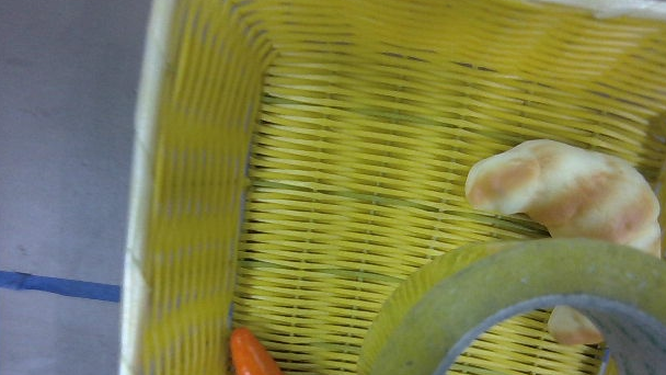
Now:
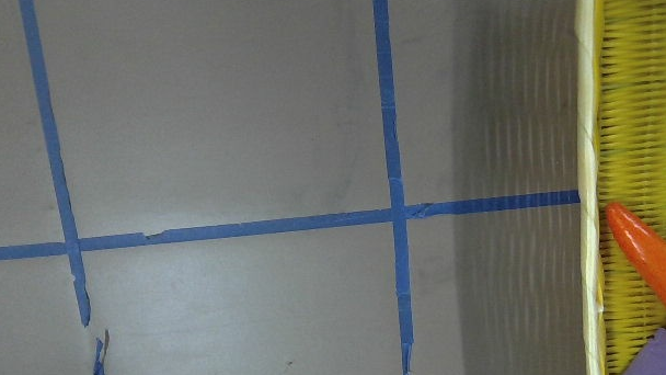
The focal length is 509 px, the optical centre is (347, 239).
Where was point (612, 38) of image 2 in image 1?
[271, 123]
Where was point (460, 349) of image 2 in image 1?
out of view
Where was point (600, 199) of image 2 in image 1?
[236, 318]
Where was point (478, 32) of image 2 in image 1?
[106, 72]
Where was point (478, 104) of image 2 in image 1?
[99, 165]
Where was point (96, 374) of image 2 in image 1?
out of view
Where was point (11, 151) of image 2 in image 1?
out of view
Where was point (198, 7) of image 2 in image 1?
out of view
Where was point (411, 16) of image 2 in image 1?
[17, 30]
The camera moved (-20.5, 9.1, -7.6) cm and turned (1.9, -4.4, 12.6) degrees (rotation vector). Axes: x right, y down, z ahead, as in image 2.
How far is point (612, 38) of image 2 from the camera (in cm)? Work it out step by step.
In image 1: (271, 123)
Lens distortion: small
Without the rotation = (271, 123) rotated by (-1.9, 4.4, -12.6) degrees = (289, 156)
Disparity in x = 289 - 612 = -323 px
Pixels from centre = 289 - 347 = -58 px
Depth = (focal length × move right - pixels from centre × move ahead) / disparity = (509 × (-20.5) - (-58) × (-7.6)) / (-323) = (-10434.5 - 440.8) / (-323) = -10875.3 / (-323) = 33.7 cm
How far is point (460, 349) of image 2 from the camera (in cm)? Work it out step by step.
In image 1: out of view, so can't triangulate
Estimated depth ≈ 38.8 cm
